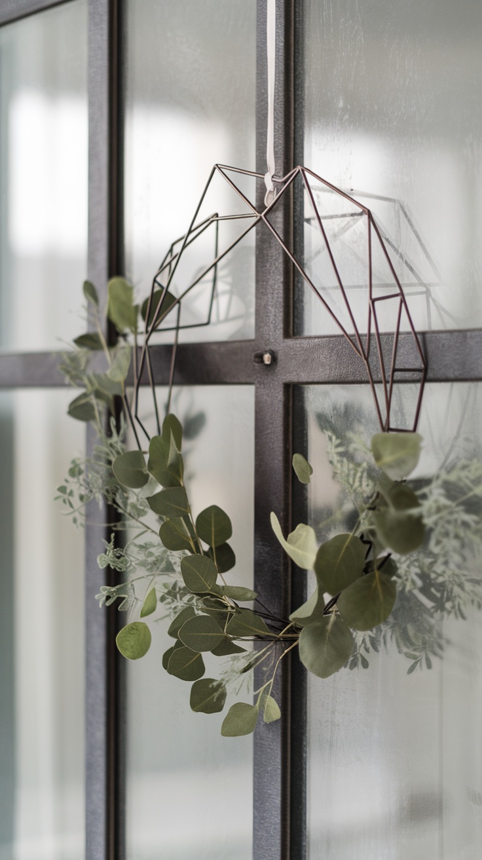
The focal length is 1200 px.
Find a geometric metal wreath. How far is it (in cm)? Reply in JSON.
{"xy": [332, 278], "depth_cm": 110.5}
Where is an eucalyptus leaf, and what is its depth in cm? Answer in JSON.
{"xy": [297, 543], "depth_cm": 97.6}
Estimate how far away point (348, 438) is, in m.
1.093
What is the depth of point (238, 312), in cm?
118.8
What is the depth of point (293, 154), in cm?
112.5
